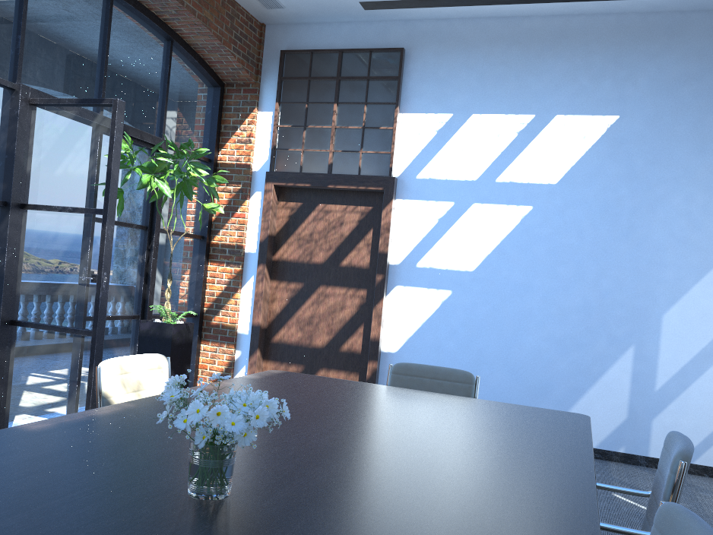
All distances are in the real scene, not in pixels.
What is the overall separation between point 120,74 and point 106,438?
14.7 ft

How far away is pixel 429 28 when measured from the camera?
6668 mm

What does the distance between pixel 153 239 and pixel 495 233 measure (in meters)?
3.21

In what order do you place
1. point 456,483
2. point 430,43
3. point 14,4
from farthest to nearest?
point 430,43 > point 14,4 > point 456,483

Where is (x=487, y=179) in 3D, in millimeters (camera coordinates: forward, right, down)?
(6410, 1243, -831)

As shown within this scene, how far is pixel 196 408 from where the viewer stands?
156cm

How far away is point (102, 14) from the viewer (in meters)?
5.57

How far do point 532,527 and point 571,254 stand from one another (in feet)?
15.7

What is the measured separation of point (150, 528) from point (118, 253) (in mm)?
4882

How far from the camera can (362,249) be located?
6.83 m

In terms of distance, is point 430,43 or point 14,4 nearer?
point 14,4

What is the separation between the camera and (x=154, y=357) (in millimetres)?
3385

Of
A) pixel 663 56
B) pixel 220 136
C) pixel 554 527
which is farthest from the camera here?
pixel 220 136

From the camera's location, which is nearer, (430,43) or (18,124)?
(18,124)

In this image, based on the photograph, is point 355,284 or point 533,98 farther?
point 355,284

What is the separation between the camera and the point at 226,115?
7272mm

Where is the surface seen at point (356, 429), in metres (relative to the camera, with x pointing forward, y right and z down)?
(2.60, 0.00, 0.63)

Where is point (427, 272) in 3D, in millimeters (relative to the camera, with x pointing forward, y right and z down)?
(6549, 691, 49)

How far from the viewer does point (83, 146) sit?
469 centimetres

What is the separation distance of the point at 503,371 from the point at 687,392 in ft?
5.13

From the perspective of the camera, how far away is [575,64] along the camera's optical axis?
621 centimetres

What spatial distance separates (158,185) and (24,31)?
141 cm

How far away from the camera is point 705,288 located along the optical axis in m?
5.78
